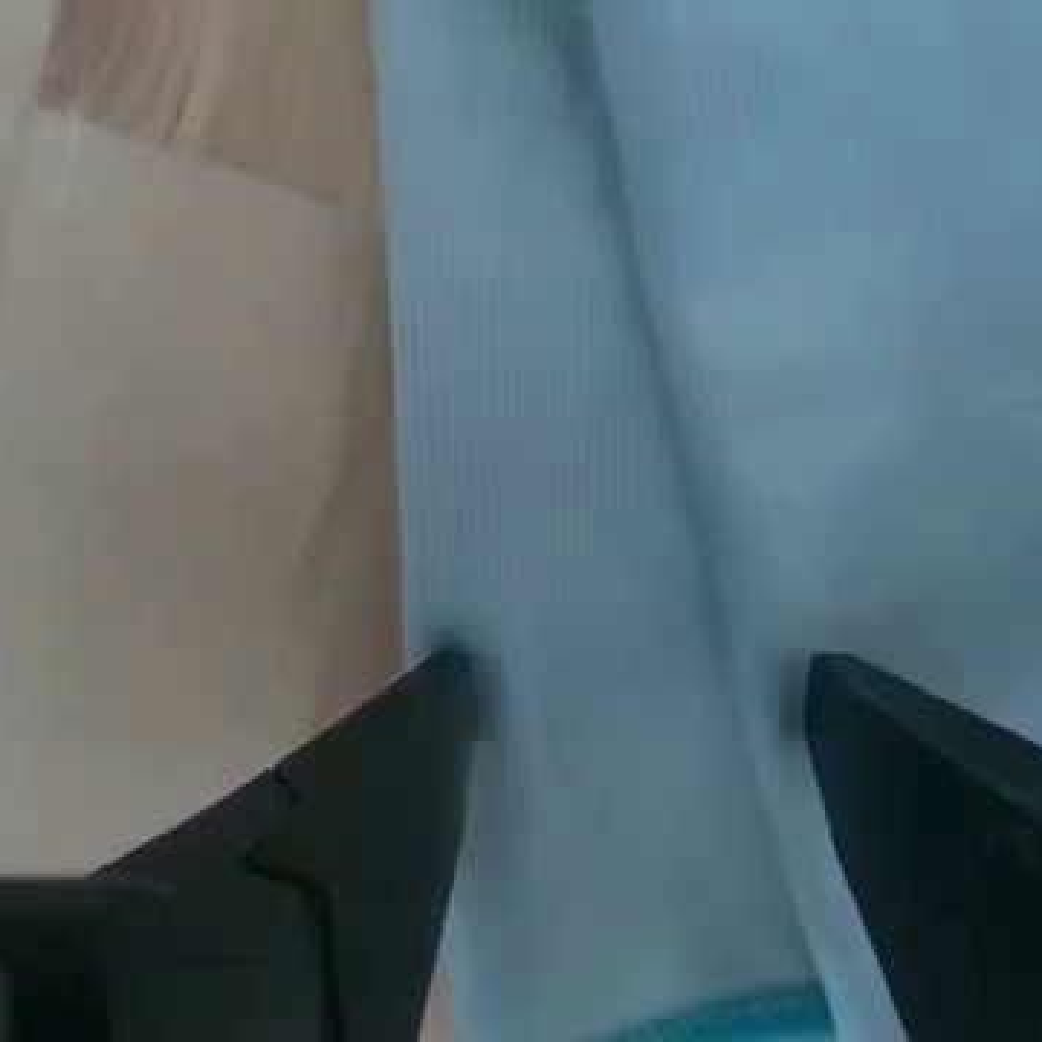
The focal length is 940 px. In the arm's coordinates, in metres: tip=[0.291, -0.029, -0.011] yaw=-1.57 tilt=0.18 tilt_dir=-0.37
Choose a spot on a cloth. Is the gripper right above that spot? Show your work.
Cloth: at (936, 302)
Spot straight below the gripper: (639, 682)
Gap right in the image: about 0.033 m
Gap up in the image: about 0.044 m
Image right, in the arm's axes = (cos(yaw), sin(yaw)) = (cos(-1.57), sin(-1.57)) = (0.001, -1.000)
Image up, in the arm's axes = (-sin(yaw), cos(yaw)) = (1.000, 0.001)
Move = gap right * image right + gap up * image up = 0.033 * (0.001, -1.000) + 0.044 * (1.000, 0.001) = (0.044, -0.033) m
New position = tip + move = (0.291, -0.029) + (0.044, -0.033) = (0.335, -0.062) m
Length of the move = sqrt(0.044^2 + (-0.033)^2) = 0.055 m
Lined up (within 0.02 m)? 0.055 >= 0.02, so no
